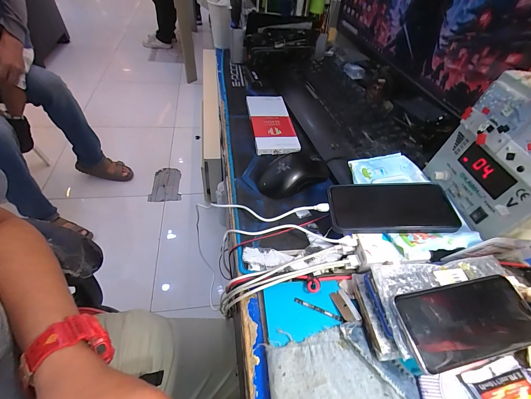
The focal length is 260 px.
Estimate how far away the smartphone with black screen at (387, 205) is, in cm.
35.8
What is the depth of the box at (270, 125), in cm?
53.3
